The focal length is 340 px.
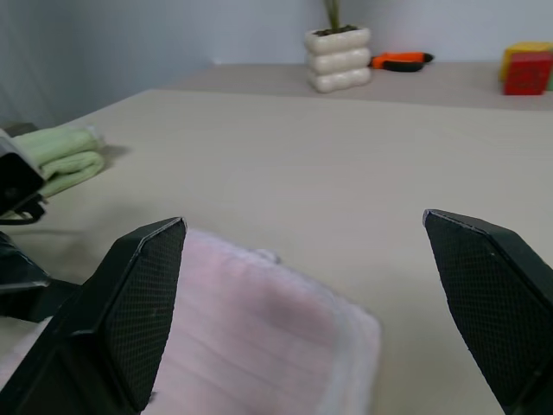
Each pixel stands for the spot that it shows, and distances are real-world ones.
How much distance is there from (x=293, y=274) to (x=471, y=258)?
0.131m

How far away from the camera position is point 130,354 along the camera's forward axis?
0.064 meters

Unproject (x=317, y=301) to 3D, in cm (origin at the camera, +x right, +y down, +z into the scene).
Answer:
(2.5, 5.2, 18.7)

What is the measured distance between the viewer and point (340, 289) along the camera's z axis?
7.67 inches

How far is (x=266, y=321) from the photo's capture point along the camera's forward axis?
186 millimetres

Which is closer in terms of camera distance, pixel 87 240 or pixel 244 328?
pixel 244 328

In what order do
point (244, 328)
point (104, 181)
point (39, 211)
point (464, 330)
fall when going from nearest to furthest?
point (464, 330)
point (244, 328)
point (39, 211)
point (104, 181)

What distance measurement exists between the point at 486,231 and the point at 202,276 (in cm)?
17.4

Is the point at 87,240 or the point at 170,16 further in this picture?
the point at 170,16

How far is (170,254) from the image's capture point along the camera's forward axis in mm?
88

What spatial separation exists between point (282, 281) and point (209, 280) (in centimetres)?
4.8

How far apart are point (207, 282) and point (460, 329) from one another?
0.516 ft

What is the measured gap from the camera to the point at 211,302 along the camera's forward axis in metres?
0.203

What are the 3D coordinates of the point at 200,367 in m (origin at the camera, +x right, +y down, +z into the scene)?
(-0.036, 0.081, 0.171)

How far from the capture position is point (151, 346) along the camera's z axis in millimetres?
72

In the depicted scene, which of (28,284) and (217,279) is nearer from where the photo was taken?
(28,284)

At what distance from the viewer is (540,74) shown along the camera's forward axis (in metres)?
0.379

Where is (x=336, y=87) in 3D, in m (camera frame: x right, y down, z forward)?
(0.097, -0.180, 0.518)

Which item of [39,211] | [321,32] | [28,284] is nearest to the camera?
[28,284]

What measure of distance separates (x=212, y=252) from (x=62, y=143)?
26.4 cm

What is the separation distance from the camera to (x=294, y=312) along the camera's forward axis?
0.185 m

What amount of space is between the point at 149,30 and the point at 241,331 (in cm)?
90.5

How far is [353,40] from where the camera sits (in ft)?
1.594
